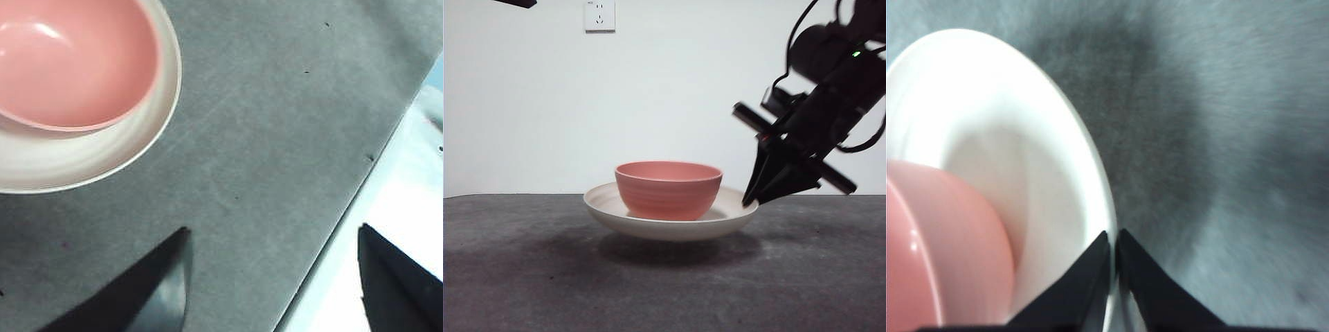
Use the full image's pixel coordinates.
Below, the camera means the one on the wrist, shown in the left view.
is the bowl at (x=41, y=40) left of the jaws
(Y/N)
Y

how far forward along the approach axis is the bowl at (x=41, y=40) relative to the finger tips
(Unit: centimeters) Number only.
23.5

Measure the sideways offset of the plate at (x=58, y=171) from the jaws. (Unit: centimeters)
left 13.6

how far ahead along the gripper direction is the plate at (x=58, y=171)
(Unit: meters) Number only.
0.165

